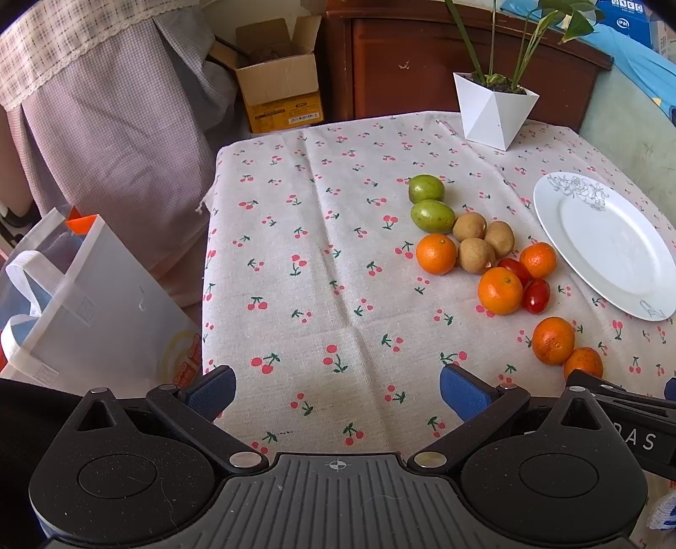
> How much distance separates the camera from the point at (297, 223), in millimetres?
The point at (297, 223) sits about 257 mm away.
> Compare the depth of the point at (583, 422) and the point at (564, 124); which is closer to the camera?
Looks like the point at (583, 422).
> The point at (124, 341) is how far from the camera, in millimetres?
Maybe 304 mm.
